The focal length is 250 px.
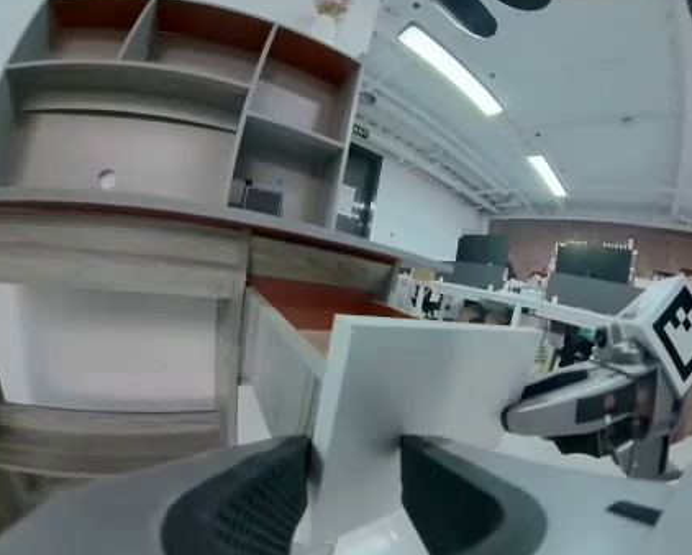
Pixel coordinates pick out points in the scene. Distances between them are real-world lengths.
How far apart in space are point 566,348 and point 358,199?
93.84 inches

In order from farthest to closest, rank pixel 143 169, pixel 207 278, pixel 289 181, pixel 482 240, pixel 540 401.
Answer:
pixel 482 240 → pixel 289 181 → pixel 143 169 → pixel 207 278 → pixel 540 401

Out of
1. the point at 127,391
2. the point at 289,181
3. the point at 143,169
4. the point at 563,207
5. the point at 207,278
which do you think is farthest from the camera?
the point at 563,207

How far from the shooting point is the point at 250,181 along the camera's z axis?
15.25 inches

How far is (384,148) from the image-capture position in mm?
2673

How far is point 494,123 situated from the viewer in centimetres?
185.4

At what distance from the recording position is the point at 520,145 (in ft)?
6.582

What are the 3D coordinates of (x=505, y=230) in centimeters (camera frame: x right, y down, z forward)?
(238.1, -77.5, 337.9)

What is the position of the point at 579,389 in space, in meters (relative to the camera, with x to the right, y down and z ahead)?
(0.128, 0.056, 0.094)

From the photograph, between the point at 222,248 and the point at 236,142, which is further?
the point at 236,142

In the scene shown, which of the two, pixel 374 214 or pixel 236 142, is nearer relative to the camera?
pixel 236 142

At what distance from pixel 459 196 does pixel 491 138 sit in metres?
1.326

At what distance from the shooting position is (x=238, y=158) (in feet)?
1.322

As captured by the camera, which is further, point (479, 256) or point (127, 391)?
point (479, 256)

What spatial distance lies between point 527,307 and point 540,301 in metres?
0.136

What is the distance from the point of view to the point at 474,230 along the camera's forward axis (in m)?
3.560

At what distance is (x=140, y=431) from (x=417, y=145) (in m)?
3.063

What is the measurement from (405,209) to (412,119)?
1131 millimetres

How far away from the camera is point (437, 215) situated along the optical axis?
320.0cm

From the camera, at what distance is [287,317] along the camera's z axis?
0.698ft

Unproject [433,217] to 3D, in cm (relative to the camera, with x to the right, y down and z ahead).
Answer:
(113.9, -80.9, 317.5)

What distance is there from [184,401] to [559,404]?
0.447 metres

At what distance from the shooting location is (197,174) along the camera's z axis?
14.84 inches
